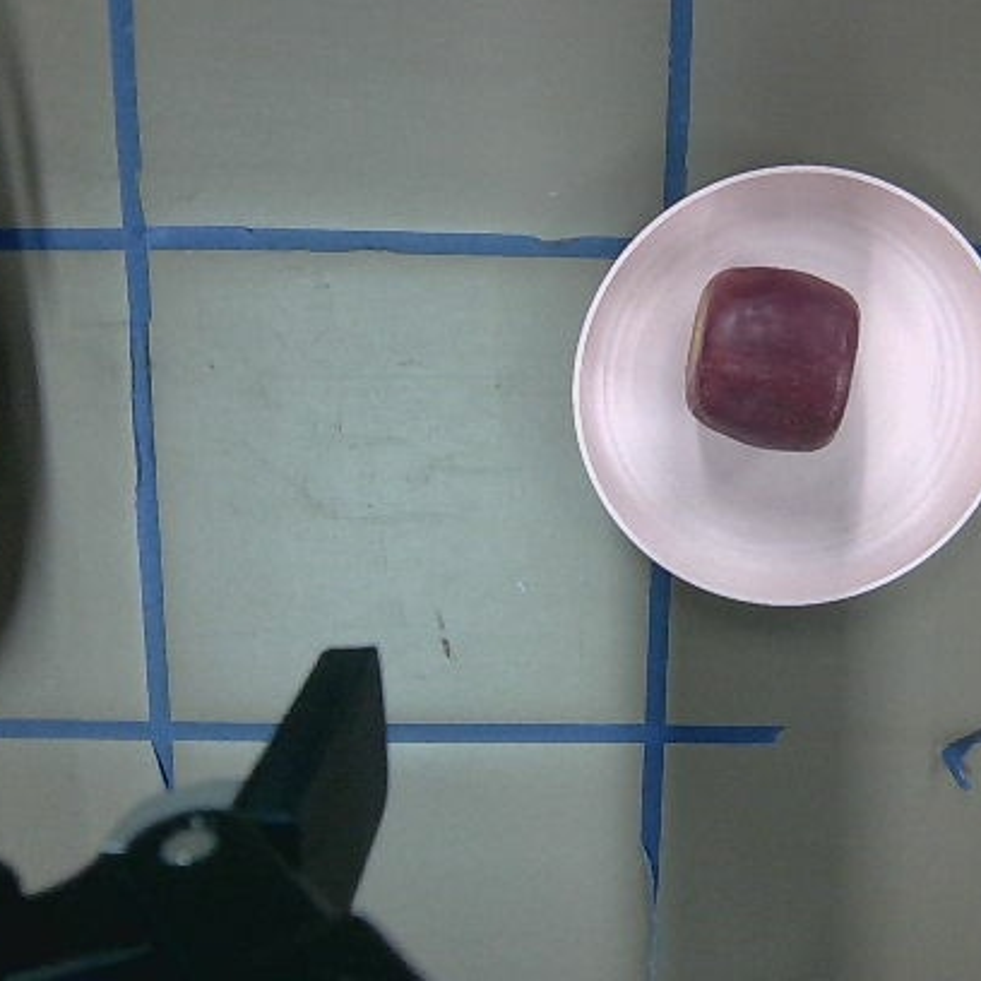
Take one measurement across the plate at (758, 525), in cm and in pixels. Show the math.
Real span ≈ 19.4 cm
Edge pixels: (794, 167), (794, 604)
Span in pixels = 604 − 167 = 437 px
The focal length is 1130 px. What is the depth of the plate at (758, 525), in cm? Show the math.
Distance from the camera = focal length × real span / span in pixels = 1130 × 19.4 / 437 = 50.2 cm
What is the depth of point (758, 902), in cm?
56.7
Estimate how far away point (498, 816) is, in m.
0.553
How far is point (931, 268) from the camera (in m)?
0.494
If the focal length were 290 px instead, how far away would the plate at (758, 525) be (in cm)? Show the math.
Distance from the camera = focal length × real span / span in pixels = 290 × 19.4 / 437 = 12.9 cm
